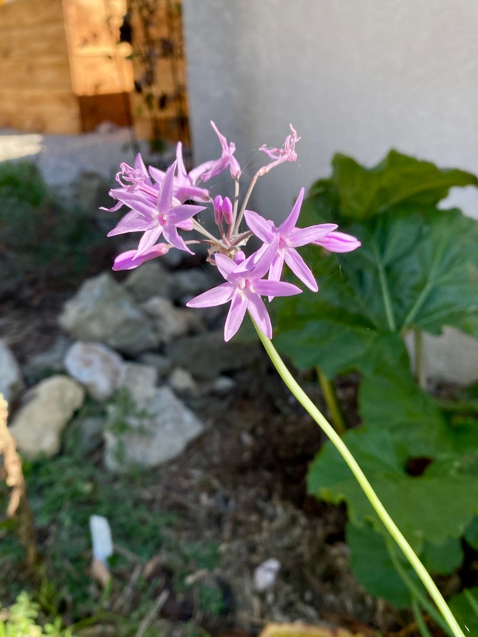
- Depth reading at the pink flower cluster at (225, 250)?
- 23.8 centimeters.
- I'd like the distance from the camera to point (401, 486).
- 34.9 centimeters.
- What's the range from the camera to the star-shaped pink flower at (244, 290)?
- 23.3 centimeters.
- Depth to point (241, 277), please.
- 23.0 centimeters.
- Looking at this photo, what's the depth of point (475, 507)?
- 32.8 centimeters.
